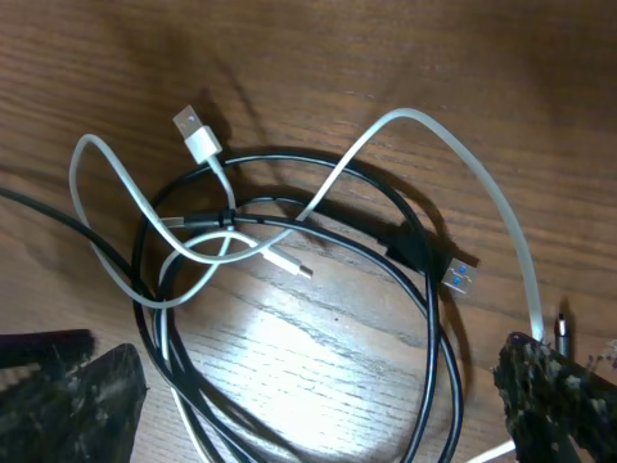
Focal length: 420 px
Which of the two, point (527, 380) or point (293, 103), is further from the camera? Point (293, 103)
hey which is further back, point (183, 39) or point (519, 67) Point (183, 39)
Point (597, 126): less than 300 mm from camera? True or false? True
